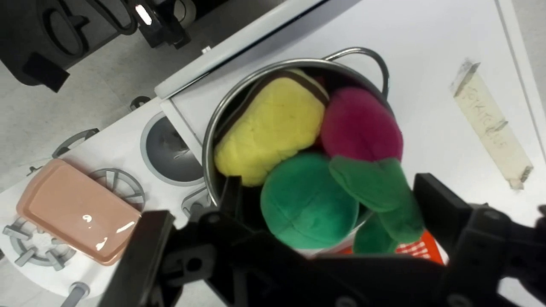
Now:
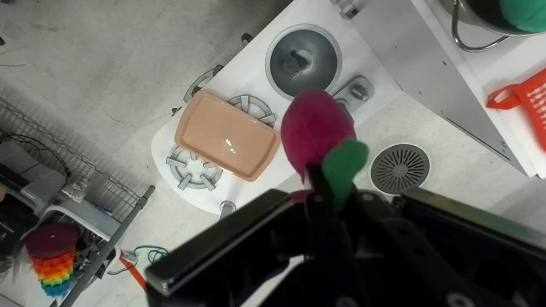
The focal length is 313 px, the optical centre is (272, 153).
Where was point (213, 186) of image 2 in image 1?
[61, 266]
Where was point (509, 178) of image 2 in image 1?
hidden
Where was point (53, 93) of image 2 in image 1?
out of view
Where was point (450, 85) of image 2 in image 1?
hidden
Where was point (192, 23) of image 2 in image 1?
[96, 68]
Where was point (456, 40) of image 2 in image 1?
hidden
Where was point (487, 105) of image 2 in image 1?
hidden
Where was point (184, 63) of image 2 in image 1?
[81, 107]
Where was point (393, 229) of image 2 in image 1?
on the gripper
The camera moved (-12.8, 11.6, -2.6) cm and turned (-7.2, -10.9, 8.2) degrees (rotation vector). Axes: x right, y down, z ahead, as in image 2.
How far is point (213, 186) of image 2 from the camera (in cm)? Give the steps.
In image 1: (61, 266)
Lens distortion: small
Without the rotation = (61, 266) rotated by (7.2, 10.9, -8.2) degrees = (157, 236)
Parallax in x = 157 - 213 = -56 px
Pixels from centre = 157 - 272 = -115 px
Depth = (focal length × move right - pixels from centre × move ahead) / parallax = (313 × (-12.8) - (-115) × (-2.6)) / (-56) = (-4006.4 - 299) / (-56) = -4305.4 / (-56) = 76.9 cm
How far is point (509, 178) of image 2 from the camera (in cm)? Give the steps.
In image 1: hidden, so can't triangulate
Depth ≈ 120.2 cm
